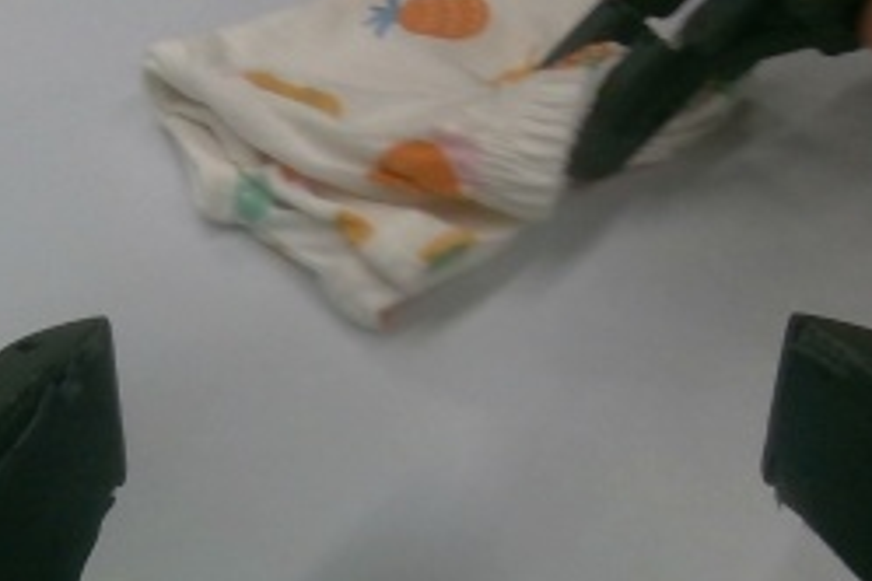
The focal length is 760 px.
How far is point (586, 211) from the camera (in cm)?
20.9
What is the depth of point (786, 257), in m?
0.194
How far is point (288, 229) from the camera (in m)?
0.199
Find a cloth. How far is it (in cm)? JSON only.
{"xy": [372, 124], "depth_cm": 19.6}
